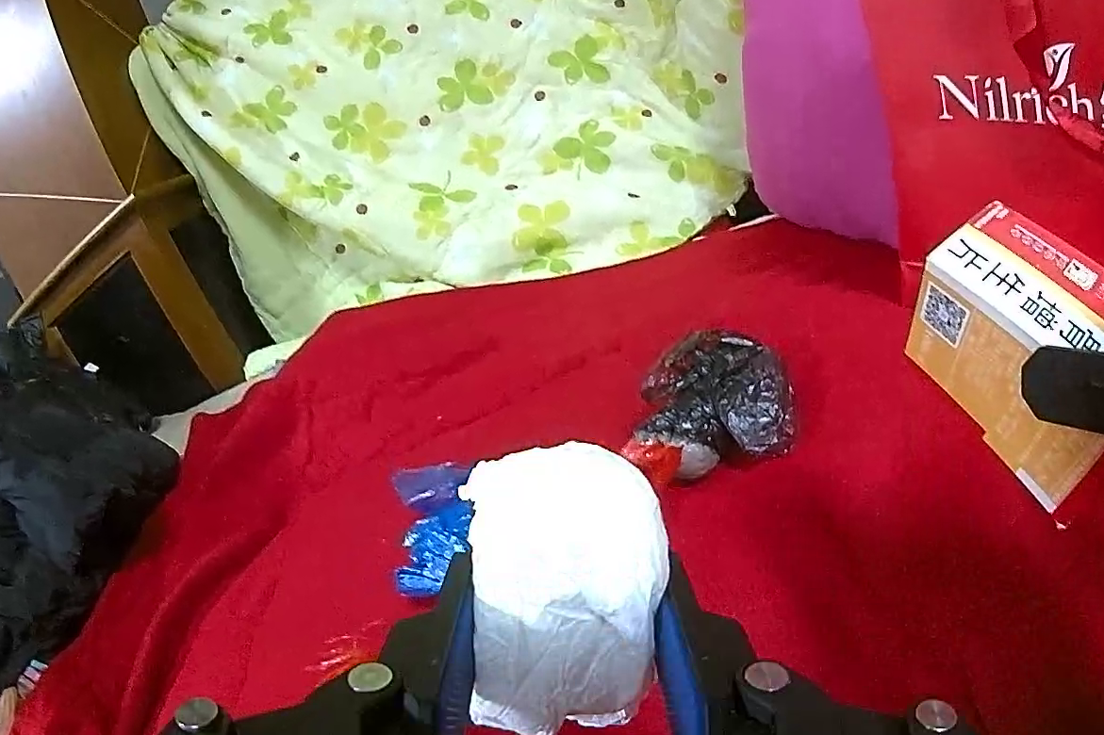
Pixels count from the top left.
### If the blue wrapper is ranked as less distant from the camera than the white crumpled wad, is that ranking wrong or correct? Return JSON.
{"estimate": "wrong"}

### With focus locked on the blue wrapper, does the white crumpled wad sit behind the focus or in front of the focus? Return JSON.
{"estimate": "in front of the focus"}

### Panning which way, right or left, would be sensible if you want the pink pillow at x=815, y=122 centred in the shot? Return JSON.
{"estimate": "right"}

